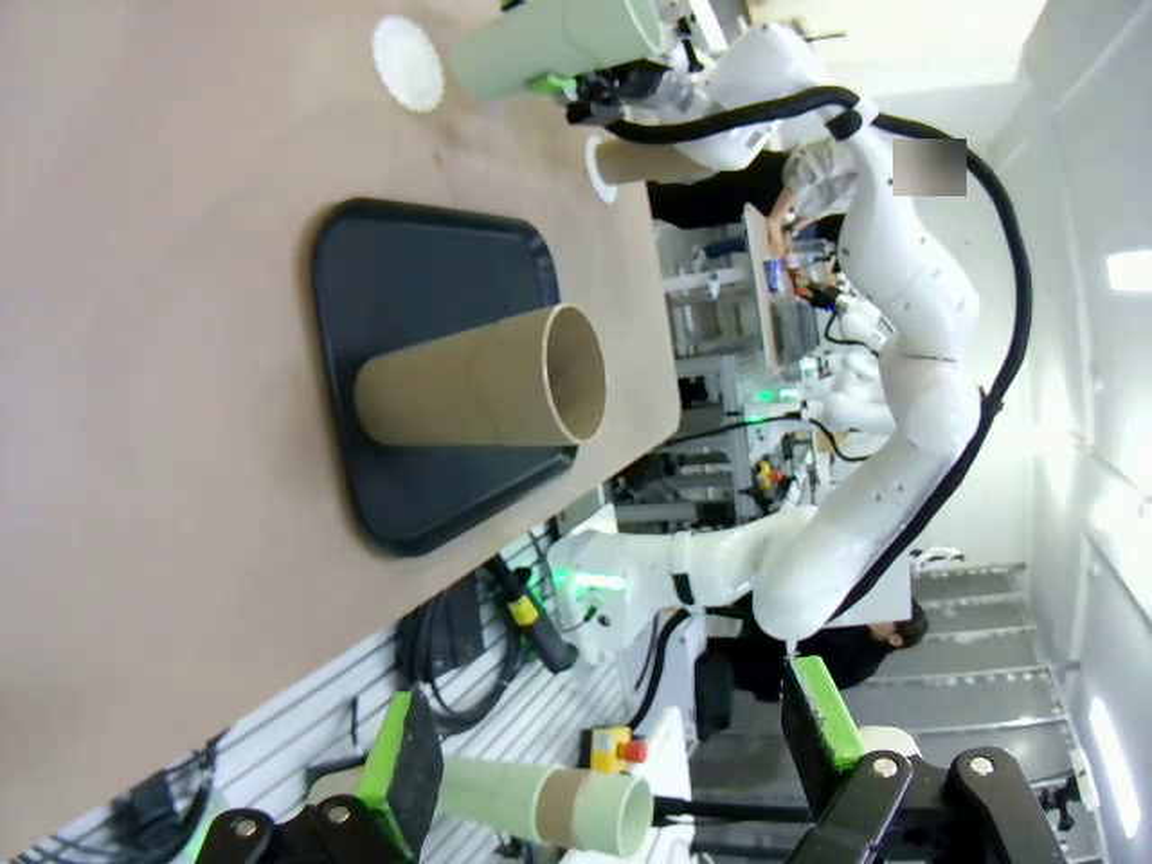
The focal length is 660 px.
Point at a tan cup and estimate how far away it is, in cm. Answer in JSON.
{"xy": [513, 382], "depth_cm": 36.1}
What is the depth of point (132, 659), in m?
0.27
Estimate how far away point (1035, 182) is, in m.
3.33
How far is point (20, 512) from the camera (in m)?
0.23
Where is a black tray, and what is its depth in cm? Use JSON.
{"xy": [405, 274], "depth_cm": 49.0}
